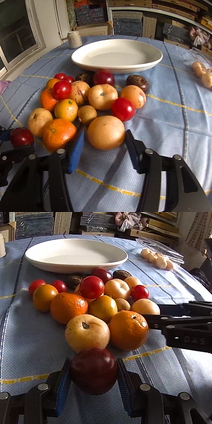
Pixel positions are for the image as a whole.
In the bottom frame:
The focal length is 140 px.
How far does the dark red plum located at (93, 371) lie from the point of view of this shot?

I'd say 3.5 in.

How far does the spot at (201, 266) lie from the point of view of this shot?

I'd say 45.3 in.

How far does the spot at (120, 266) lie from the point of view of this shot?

I'd say 13.9 in.

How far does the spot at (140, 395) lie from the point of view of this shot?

I'd say 2.7 in.

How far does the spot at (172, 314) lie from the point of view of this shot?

I'd say 7.6 in.

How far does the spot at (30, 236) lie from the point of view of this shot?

I'd say 40.1 in.

